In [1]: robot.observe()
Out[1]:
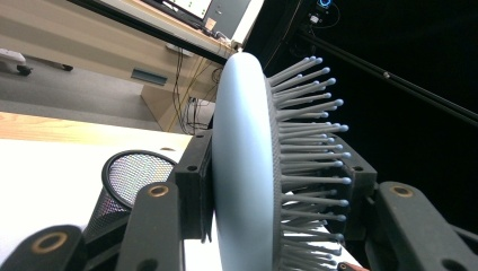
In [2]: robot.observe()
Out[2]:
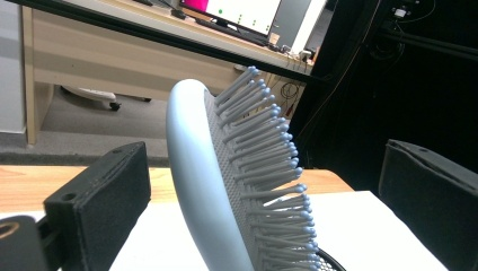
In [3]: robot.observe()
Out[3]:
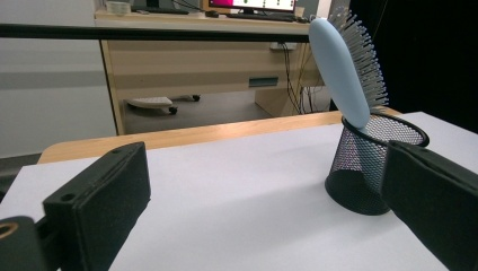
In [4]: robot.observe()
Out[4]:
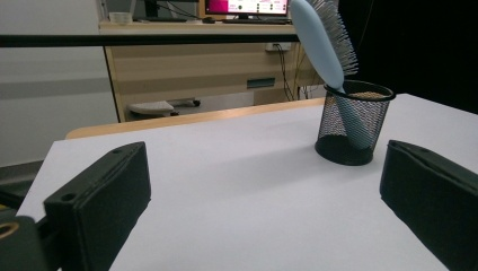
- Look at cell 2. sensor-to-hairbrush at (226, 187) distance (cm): 6.8
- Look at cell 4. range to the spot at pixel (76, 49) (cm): 115.1
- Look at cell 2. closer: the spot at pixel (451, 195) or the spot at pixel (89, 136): spot at pixel (451, 195)
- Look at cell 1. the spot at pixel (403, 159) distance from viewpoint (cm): 104.6
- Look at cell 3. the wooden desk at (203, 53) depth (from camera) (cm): 136.6
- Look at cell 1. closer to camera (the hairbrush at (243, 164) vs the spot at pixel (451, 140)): hairbrush at (243, 164)
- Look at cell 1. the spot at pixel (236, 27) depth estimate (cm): 511.2
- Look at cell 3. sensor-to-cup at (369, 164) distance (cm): 25.8
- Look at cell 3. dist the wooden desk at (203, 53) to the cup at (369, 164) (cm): 125.6
